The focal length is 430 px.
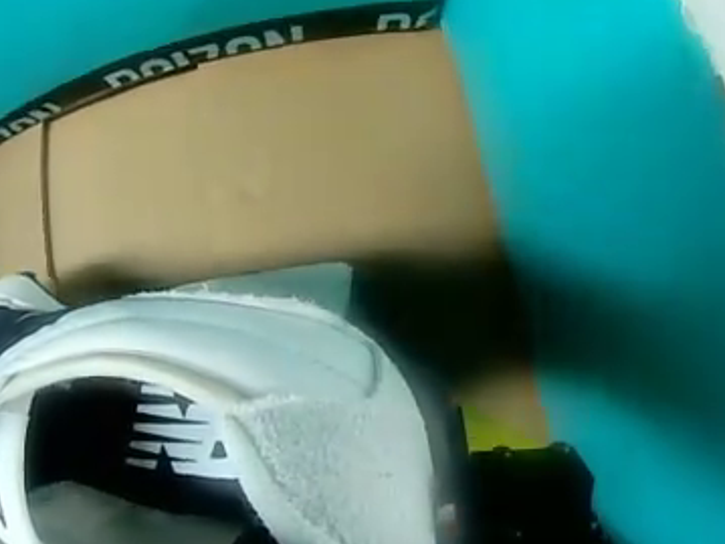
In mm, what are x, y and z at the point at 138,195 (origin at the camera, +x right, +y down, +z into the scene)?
(-122, -39, 204)

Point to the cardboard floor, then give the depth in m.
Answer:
(245, 174), 0.205 m

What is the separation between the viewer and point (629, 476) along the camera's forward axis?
0.423 ft

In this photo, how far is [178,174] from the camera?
20.5 centimetres

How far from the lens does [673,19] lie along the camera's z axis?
6.4 cm

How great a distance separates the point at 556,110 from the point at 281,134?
0.438 ft

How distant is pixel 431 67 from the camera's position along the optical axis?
0.208 meters

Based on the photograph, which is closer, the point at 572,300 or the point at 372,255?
the point at 572,300

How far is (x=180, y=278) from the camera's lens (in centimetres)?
20.3

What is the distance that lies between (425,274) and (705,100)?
15.2cm

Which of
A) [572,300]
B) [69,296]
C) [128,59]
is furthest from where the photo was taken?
[69,296]

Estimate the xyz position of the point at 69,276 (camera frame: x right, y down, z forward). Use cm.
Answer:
(-16.9, 0.5, 20.2)

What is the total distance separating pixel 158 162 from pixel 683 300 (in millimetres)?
235

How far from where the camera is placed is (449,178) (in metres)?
0.207

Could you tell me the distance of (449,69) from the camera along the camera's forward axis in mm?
208

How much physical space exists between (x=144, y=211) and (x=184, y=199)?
2.5 cm

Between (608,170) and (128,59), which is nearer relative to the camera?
(608,170)

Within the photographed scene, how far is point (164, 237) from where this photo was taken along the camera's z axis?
0.204 m
